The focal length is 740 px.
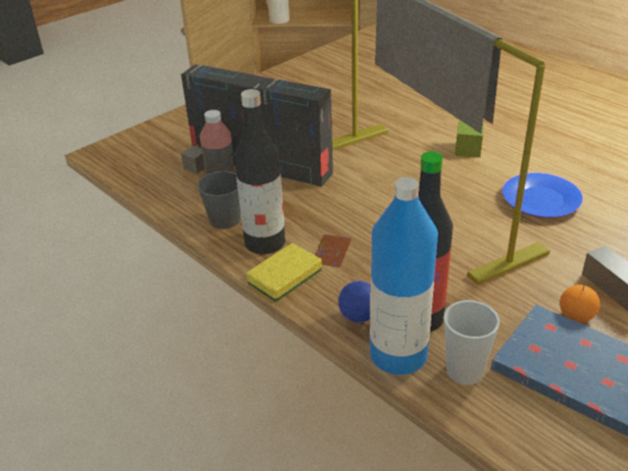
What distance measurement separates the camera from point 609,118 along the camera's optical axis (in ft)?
5.522

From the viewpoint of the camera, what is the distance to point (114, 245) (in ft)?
8.077

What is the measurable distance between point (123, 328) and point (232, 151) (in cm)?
88.3

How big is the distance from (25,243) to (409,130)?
1.470 meters

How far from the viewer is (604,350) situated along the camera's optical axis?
108.9 centimetres

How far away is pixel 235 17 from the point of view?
258.9cm

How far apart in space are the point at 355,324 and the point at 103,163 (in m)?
0.738

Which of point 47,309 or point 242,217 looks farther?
point 47,309

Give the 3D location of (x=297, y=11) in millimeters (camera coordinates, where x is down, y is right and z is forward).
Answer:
(-852, -62, 2799)

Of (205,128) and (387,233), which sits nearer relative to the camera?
(387,233)

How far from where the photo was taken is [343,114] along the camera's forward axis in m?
1.744

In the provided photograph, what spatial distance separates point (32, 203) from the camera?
2679mm

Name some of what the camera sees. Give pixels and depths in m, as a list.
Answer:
- block (192,160): 1.540 m
- bottle (259,182): 1.239 m
- plate (545,194): 1.444 m
- sponge (284,272): 1.254 m

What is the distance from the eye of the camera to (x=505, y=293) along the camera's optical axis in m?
1.227

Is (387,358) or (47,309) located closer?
(387,358)

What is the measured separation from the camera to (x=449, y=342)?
103.7cm

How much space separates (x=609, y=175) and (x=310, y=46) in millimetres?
1655

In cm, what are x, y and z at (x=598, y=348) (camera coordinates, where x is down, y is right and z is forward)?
(16.8, 42.2, 109.3)
